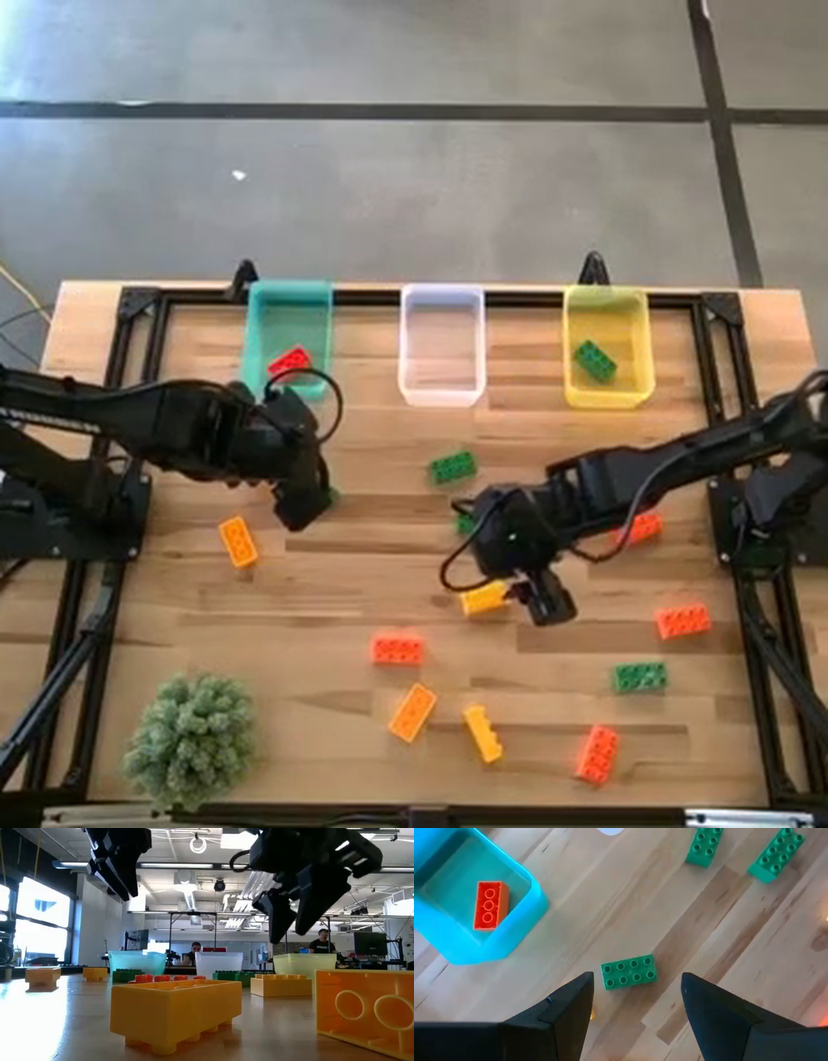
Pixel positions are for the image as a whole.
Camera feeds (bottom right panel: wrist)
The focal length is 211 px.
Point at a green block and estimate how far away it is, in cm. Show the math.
Pixel: (629, 972)
Opposite edges: (603, 977), (655, 967)
Span in the image = √((655 - 603)² + (977 - 967)²) = 53 px
Real span ≈ 6.3 cm
Depth = focal length × real span / span in the image = 211 × 6.3 / 53 = 25.1 cm
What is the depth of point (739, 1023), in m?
0.063
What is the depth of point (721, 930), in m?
0.266
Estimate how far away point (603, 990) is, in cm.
26.7
